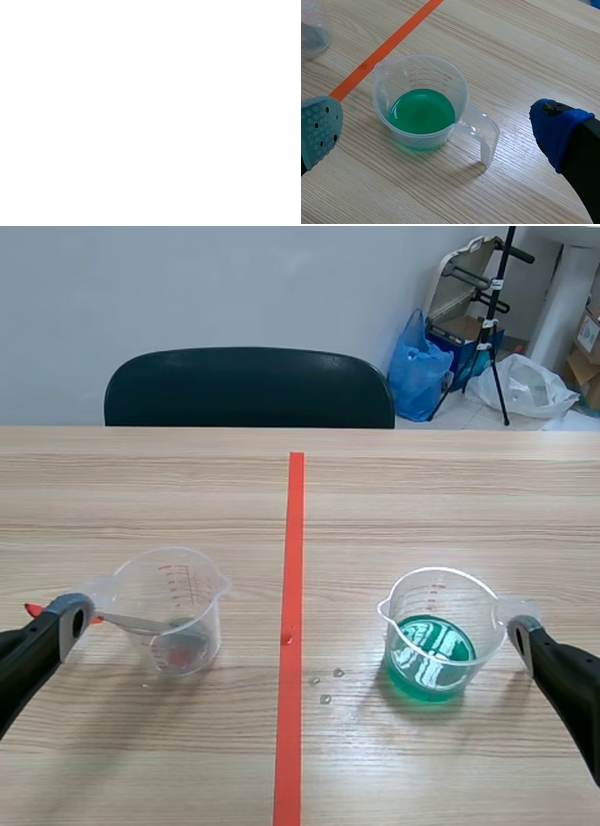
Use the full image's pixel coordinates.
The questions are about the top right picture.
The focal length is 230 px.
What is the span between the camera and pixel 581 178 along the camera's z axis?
82mm

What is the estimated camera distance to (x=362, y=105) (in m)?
0.308

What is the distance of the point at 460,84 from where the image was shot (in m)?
0.244

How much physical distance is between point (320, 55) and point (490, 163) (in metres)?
0.287

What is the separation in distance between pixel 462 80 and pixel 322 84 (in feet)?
0.673

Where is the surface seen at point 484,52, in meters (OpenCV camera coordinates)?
(0.056, -0.096, 0.367)

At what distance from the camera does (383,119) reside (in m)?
0.214

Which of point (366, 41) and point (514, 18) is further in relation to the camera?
point (514, 18)

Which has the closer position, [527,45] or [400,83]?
[400,83]

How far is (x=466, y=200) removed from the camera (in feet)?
0.873

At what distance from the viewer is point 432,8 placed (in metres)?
0.402

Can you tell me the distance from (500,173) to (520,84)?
0.140m

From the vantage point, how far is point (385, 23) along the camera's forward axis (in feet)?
1.241

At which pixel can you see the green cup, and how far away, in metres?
(420, 103), 0.295 metres

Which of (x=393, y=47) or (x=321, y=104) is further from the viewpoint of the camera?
(x=393, y=47)

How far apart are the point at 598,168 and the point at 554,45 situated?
366mm

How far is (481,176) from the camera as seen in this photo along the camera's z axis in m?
0.279

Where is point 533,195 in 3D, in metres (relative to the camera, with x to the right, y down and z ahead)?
(0.099, 0.098, 0.274)
